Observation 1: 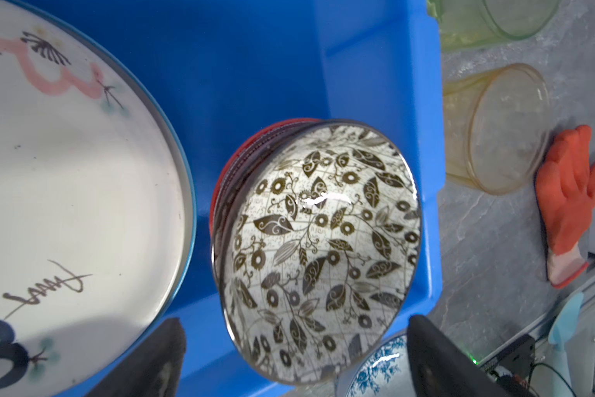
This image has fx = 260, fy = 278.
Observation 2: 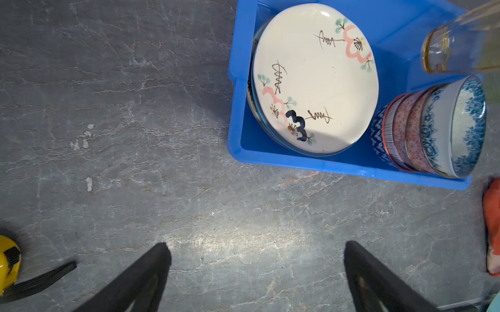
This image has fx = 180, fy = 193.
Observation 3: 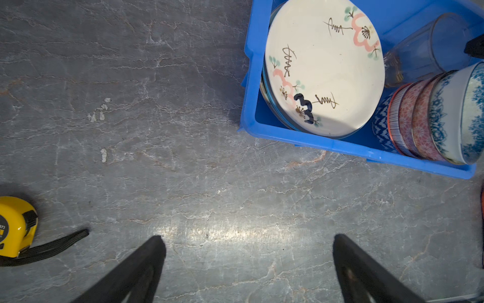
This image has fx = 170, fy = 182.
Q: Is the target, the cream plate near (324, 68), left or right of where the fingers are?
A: right
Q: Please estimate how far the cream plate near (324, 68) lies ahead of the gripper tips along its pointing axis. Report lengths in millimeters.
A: 226 mm
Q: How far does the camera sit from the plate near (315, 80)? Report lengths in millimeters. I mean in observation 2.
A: 266 mm
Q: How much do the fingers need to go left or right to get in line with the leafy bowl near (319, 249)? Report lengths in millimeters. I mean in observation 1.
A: right 22 mm
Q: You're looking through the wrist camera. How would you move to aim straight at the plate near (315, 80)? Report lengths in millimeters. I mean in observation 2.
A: right 98 mm / up 60 mm
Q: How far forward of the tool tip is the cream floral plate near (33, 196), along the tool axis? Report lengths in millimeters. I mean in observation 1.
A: 65 mm
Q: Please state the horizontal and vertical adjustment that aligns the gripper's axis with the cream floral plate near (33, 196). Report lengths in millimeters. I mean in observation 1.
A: left 139 mm / up 17 mm
